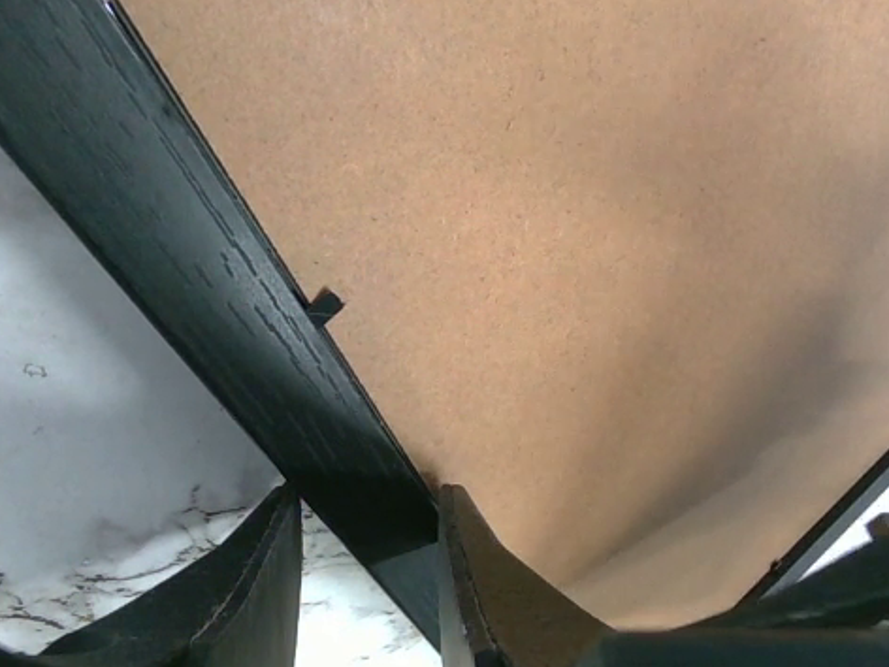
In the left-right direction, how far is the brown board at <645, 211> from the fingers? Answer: Right by 5.6 centimeters
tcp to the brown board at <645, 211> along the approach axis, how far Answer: 4.3 centimeters
